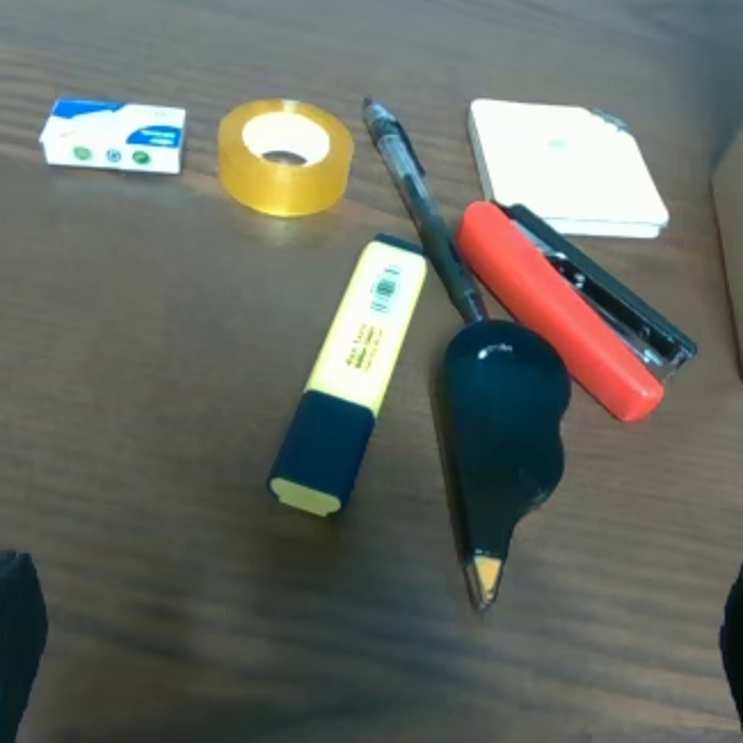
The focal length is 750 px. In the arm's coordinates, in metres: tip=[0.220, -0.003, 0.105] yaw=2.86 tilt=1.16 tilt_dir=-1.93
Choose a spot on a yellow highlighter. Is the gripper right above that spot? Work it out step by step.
Yellow highlighter: pixel (318, 458)
Spot straight below the gripper: below the picture
Offset right in the picture ~ 0.001 m
Offset up in the picture ~ 0.077 m
Picture right, in the arm's axes = (cos(yaw), sin(yaw)) = (cos(2.86), sin(2.86)) = (-0.961, 0.278)
Picture up, in the arm's axes = (-sin(yaw), cos(yaw)) = (-0.278, -0.961)
Move = offset right * picture right + offset up * picture up = 0.001 * (-0.961, 0.278) + 0.077 * (-0.278, -0.961) = (-0.022, -0.074) m
Goal = tip + move = (0.220, -0.003) + (-0.022, -0.074) = (0.198, -0.077) m
Length of the move = sqrt((-0.022)**2 + (-0.074)**2) = 0.077 m
Lined up (within 0.02 m)? 0.077 >= 0.02, so no
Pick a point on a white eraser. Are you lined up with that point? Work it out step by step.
White eraser: pixel (101, 133)
Spot straight below the gripper: below the picture
Offset right in the picture ~ -0.094 m
Offset up in the picture ~ 0.212 m
Picture right, in the arm's axes = (cos(yaw), sin(yaw)) = (cos(2.86), sin(2.86)) = (-0.961, 0.278)
Picture up, in the arm's axes = (-sin(yaw), cos(yaw)) = (-0.278, -0.961)
Move = offset right * picture right + offset up * picture up = -0.094 * (-0.961, 0.278) + 0.212 * (-0.278, -0.961) = (0.031, -0.230) m
Goal = tip + move = (0.220, -0.003) + (0.031, -0.230) = (0.251, -0.233) m
Length of the move = sqrt(0.031**2 + (-0.230)**2) = 0.232 m
Lined up (within 0.02 m)? 0.232 >= 0.02, so no
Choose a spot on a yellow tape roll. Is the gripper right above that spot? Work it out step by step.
Yellow tape roll: pixel (284, 140)
Spot straight below the gripper: below the picture
Offset right in the picture ~ -0.023 m
Offset up in the picture ~ 0.226 m
Picture right, in the arm's axes = (cos(yaw), sin(yaw)) = (cos(2.86), sin(2.86)) = (-0.961, 0.278)
Picture up, in the arm's axes = (-sin(yaw), cos(yaw)) = (-0.278, -0.961)
Move = offset right * picture right + offset up * picture up = -0.023 * (-0.961, 0.278) + 0.226 * (-0.278, -0.961) = (-0.041, -0.224) m
Goal = tip + move = (0.220, -0.003) + (-0.041, -0.224) = (0.179, -0.227) m
Length of the move = sqrt((-0.041)**2 + (-0.224)**2) = 0.228 m
Lined up (within 0.02 m)? 0.228 >= 0.02, so no
